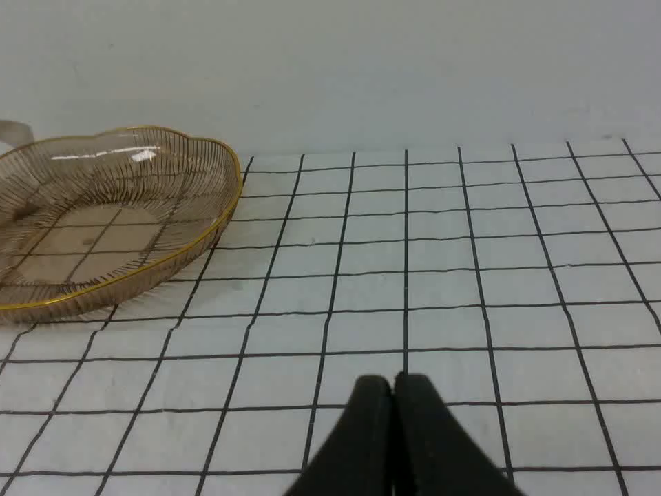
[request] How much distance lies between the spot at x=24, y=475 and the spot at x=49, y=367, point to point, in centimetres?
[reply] about 7.8 centimetres
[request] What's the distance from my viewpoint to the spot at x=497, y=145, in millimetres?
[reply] about 564 millimetres
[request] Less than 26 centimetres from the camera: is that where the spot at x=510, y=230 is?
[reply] no
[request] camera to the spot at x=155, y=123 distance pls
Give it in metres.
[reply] about 0.607 metres
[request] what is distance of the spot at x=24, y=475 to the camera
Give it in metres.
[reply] about 0.322 metres
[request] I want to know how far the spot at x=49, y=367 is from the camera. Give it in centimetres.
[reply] about 38.6 centimetres
